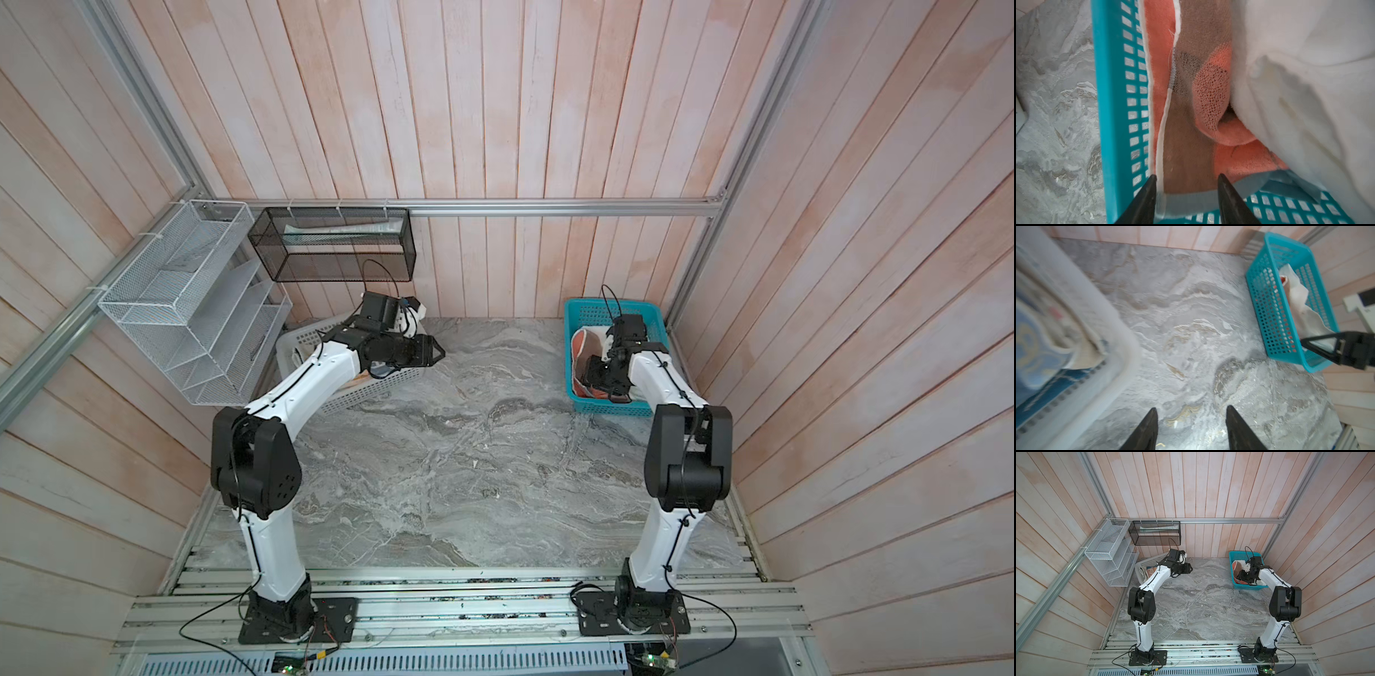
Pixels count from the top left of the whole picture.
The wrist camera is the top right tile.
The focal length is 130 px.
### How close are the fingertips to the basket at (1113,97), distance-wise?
80 mm in a straight line.

